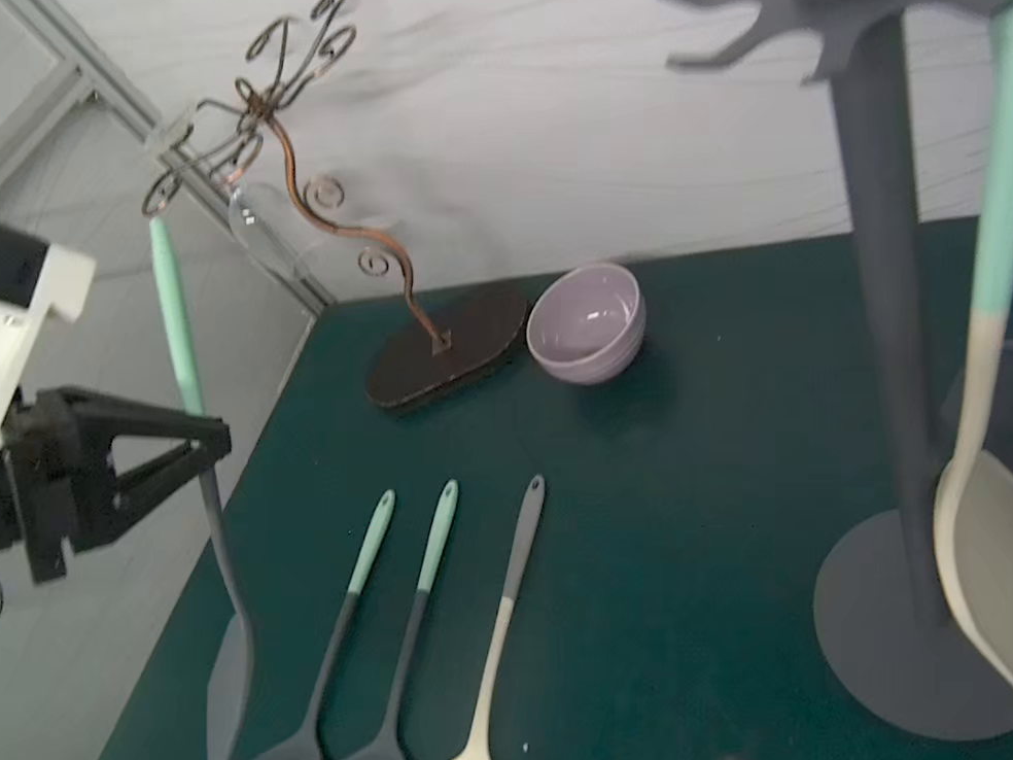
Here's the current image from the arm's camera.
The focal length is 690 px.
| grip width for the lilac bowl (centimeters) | 11.5 |
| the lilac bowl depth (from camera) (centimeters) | 69.2 |
